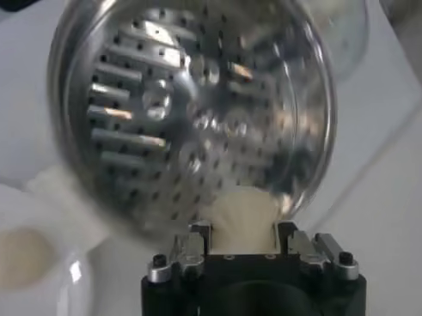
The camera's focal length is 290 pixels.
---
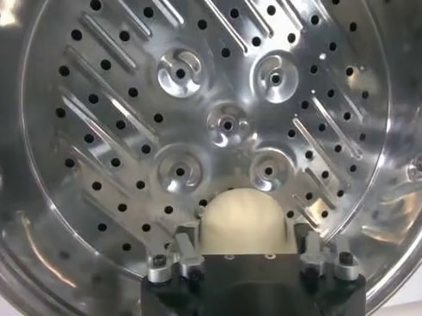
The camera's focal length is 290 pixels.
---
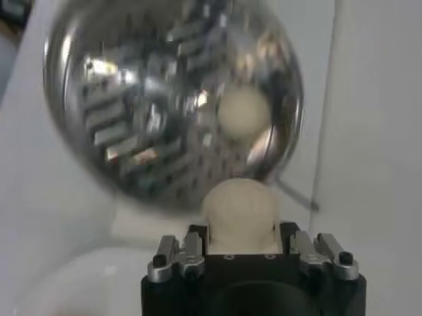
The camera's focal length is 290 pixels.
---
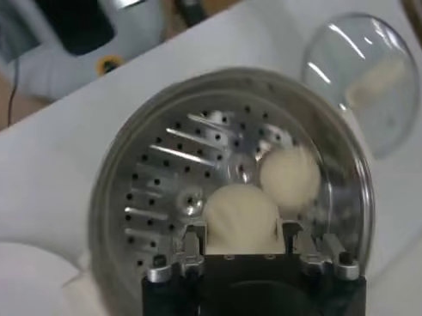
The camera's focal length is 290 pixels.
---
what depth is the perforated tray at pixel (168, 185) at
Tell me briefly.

33.3 centimeters or so.

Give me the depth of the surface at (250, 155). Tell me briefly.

Somewhere near 35.4 centimeters.

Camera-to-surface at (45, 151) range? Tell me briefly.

The camera is 43.5 centimeters from the surface at (45, 151).

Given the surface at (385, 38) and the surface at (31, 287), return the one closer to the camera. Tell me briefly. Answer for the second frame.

The closer one is the surface at (31, 287).

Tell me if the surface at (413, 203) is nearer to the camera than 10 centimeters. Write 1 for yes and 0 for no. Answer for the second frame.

0

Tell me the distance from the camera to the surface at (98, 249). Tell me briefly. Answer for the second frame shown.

The depth is 23.6 centimeters.

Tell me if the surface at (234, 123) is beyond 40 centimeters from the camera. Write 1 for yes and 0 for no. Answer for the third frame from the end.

0

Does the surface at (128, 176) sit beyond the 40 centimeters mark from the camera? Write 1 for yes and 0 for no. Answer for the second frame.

0

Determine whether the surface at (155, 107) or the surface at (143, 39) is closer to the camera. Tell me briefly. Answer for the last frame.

I'd say the surface at (155, 107).

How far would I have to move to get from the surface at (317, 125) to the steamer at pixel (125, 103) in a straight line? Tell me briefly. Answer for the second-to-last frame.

Close to 40.8 centimeters.

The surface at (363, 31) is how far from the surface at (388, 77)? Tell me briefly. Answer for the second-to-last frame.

Best guess: 11.8 centimeters.

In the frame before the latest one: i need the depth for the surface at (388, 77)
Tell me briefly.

That's 62.6 centimeters.

